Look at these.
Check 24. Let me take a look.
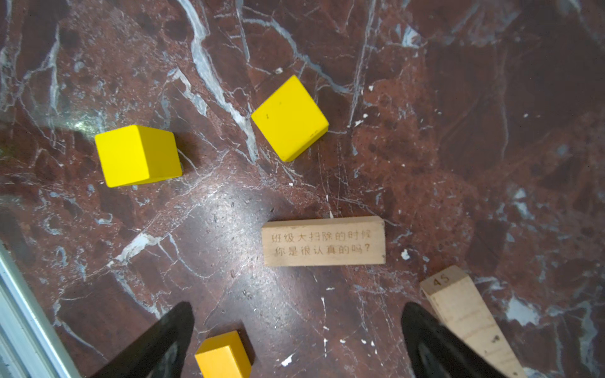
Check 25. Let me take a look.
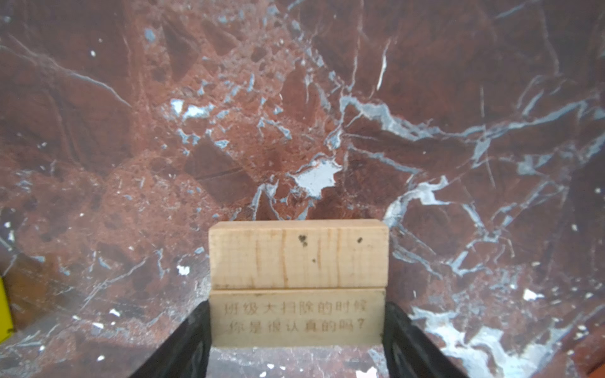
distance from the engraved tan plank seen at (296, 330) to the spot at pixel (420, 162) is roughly 91 millimetres
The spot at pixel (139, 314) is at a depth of 109 millimetres.
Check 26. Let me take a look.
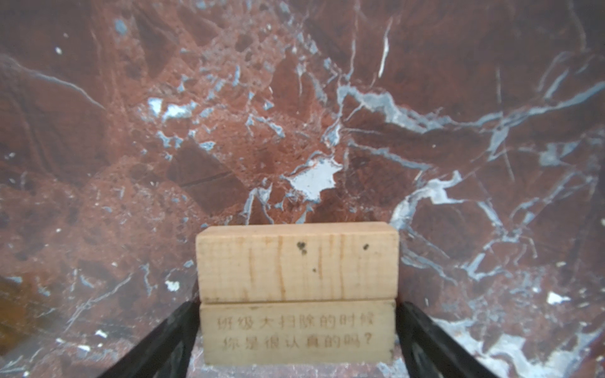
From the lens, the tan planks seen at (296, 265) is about 80 millimetres away.
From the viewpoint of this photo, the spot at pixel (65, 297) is 98 millimetres away.
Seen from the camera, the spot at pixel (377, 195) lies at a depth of 91 millimetres.
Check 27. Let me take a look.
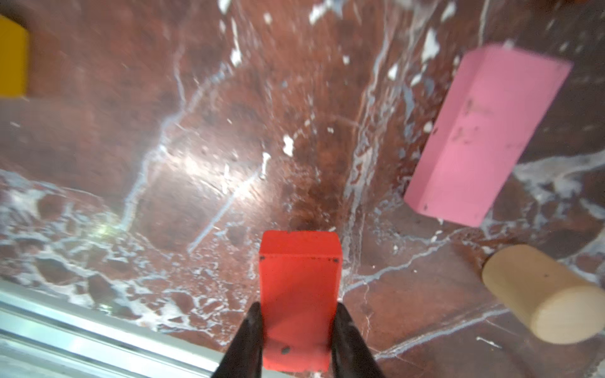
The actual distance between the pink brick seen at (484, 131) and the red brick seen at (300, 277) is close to 85 millimetres.
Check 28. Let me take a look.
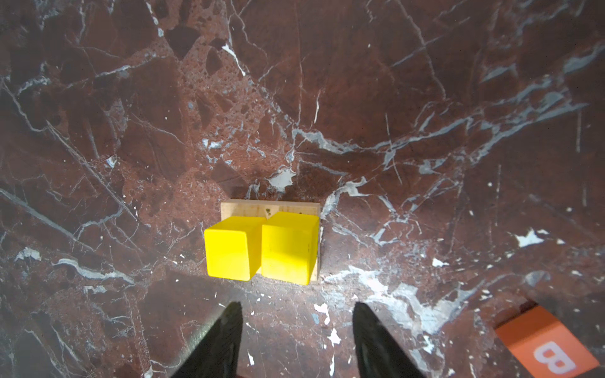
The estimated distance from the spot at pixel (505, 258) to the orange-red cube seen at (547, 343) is 44 millimetres.
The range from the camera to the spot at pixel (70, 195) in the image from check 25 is 103 millimetres.
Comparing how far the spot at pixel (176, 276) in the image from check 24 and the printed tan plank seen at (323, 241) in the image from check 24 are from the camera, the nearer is the printed tan plank seen at (323, 241) in the image from check 24.
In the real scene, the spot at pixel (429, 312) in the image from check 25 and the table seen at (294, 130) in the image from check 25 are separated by 108 millimetres, point to point.
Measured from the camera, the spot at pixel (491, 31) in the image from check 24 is 120 millimetres away.
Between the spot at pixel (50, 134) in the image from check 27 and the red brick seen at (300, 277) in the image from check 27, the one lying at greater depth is the spot at pixel (50, 134) in the image from check 27.
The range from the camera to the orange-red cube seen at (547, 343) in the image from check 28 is 119 millimetres.
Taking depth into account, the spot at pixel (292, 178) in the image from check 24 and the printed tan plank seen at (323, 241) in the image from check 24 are 44 millimetres apart.
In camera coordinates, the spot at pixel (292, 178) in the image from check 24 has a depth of 144 millimetres.
